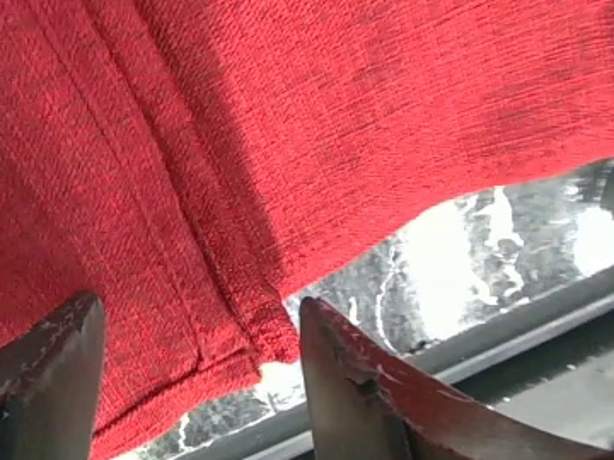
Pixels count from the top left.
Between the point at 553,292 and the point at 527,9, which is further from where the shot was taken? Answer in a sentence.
I'd go with the point at 553,292.
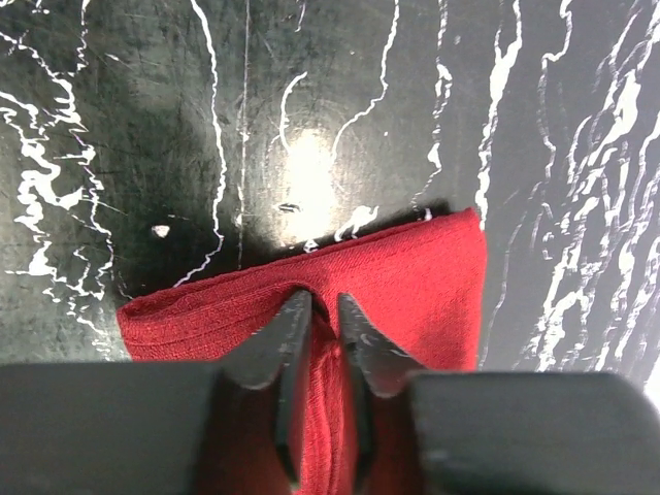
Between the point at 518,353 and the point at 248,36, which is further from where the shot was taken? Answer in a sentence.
I'd go with the point at 518,353.
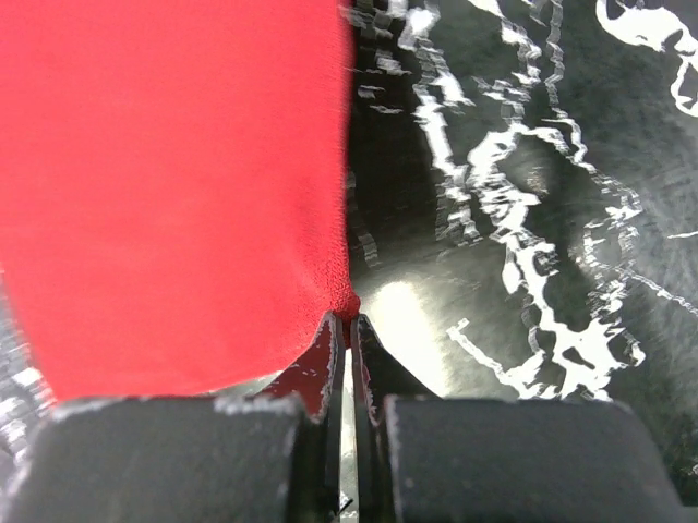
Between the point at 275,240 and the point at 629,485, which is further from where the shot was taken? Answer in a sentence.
I'd go with the point at 275,240.
